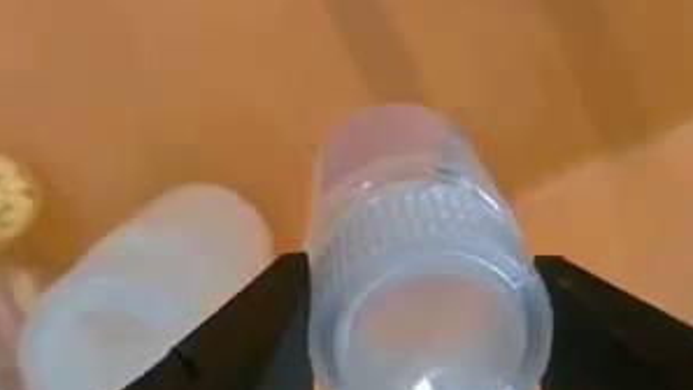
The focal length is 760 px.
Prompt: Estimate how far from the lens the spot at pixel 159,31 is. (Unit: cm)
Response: I'd say 17.0 cm.

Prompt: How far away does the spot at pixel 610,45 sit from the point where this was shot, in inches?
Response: The spot at pixel 610,45 sits about 6.5 in away.

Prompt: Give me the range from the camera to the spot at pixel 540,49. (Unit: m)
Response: Roughly 0.165 m from the viewpoint.

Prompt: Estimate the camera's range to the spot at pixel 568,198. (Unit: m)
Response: It's 0.173 m away.

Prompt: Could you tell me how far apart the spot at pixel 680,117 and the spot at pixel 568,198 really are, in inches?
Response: 1.2 in

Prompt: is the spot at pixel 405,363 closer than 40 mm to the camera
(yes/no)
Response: No

